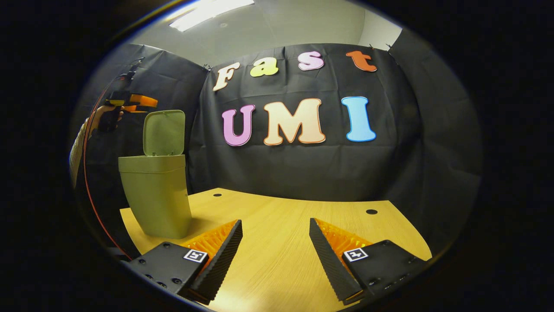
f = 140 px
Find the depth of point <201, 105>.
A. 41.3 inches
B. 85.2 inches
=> A
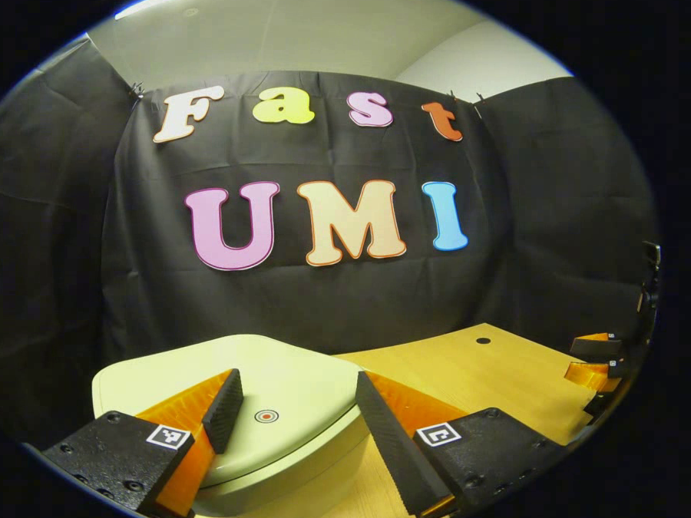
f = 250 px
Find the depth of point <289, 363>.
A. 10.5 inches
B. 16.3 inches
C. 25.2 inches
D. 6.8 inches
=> D
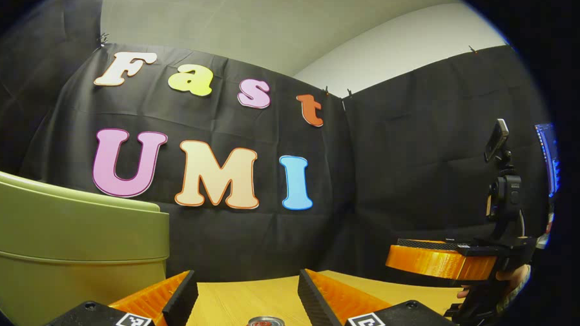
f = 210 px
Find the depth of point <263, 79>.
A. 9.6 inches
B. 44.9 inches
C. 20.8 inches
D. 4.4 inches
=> B
